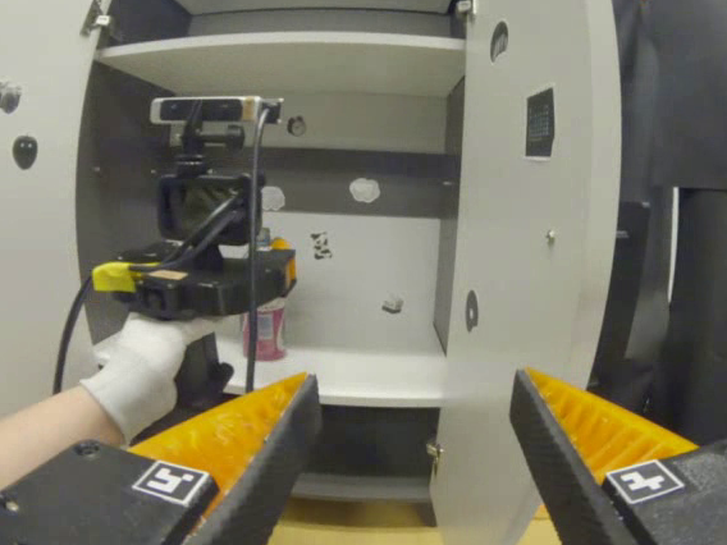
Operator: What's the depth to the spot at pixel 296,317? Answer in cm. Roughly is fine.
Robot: Somewhere near 73 centimeters.
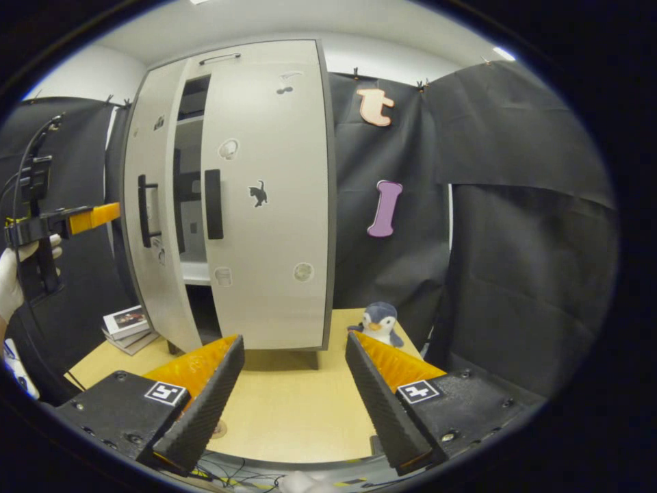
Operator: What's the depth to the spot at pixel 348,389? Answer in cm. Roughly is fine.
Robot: Somewhere near 47 centimeters.
